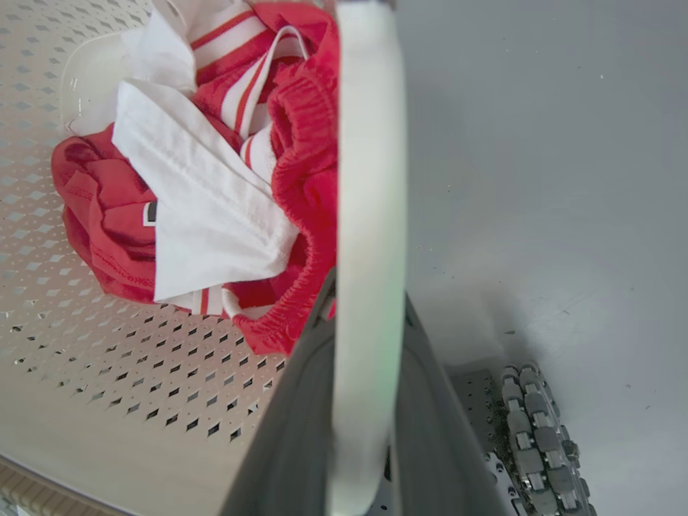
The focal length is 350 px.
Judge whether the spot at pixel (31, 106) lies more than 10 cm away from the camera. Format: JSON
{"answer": true}
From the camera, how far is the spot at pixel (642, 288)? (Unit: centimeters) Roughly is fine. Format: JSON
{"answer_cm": 44}
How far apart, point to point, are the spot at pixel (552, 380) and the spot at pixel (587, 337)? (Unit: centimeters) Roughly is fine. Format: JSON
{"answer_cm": 9}
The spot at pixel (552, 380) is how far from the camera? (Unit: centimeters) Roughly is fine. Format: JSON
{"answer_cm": 53}
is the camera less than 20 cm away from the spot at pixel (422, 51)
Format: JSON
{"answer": false}
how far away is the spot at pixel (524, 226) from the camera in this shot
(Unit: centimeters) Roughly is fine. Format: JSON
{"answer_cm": 45}
